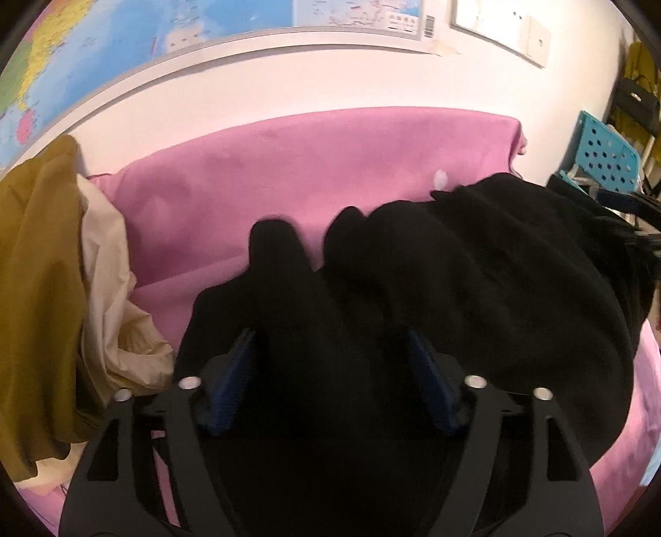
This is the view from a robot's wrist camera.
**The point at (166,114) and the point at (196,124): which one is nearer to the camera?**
point at (166,114)

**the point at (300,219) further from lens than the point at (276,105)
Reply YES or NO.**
YES.

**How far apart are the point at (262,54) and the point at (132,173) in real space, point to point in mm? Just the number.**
160

